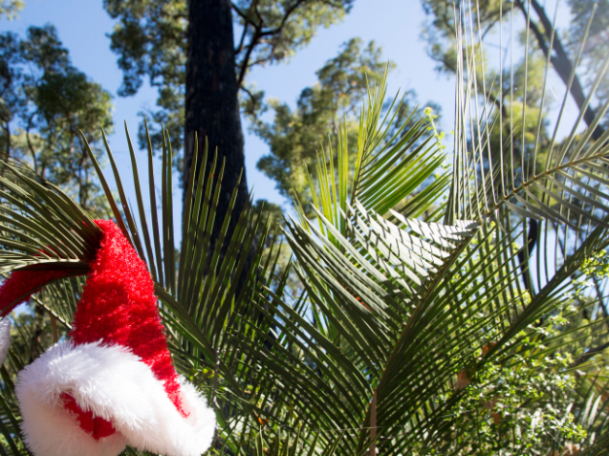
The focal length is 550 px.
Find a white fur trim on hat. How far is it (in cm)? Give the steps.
Position in the image: (109, 401)
Edges: (15, 392), (214, 426)
Span in the image = sqrt((214 - 15)^2 + (426 - 392)^2) = 202 px
True span: about 23.2 cm
Distance from the camera = focal length * true span / span in the image = 550 * 23.2 / 202 = 63.2 cm
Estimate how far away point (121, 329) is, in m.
0.73
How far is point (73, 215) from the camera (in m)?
0.78
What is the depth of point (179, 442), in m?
0.69
